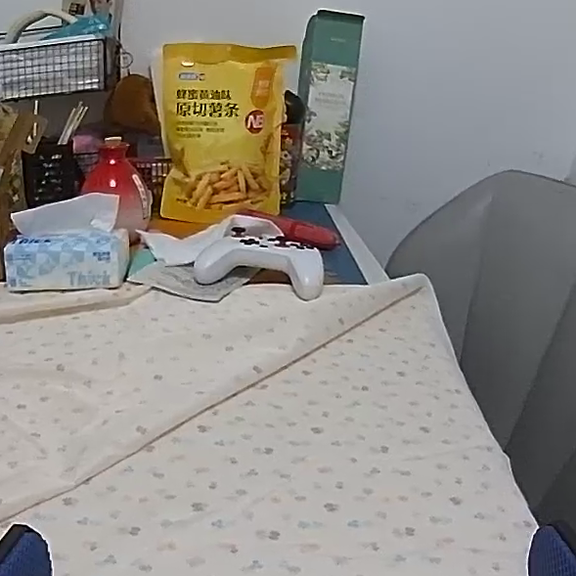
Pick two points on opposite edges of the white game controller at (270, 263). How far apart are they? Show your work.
True size ≈ 14.7 cm
Endpoints: (200, 253), (323, 272)
Apparent size = √((323 − 200)² + (272 − 253)²) = 124 px
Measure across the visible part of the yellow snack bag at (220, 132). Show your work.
True size ≈ 17.9 cm
Endpoints: (164, 132), (280, 134)
Apparent size = √((280 − 164)² + (134 − 132)²) = 116 px
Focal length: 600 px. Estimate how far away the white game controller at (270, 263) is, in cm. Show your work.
Depth = focal length × true size / apparent size = 600 × 14.7 / 124 = 71.1 cm
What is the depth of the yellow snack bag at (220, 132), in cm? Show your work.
Depth = focal length × true size / apparent size = 600 × 17.9 / 116 = 92.6 cm
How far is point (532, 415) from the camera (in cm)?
74.2
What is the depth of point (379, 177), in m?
1.132
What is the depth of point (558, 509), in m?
0.677
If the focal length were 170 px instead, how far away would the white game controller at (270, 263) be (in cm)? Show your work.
Depth = focal length × true size / apparent size = 170 × 14.7 / 124 = 20.2 cm
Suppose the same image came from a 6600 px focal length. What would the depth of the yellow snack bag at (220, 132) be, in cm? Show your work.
Depth = focal length × true size / apparent size = 6600 × 17.9 / 116 = 1018.4 cm
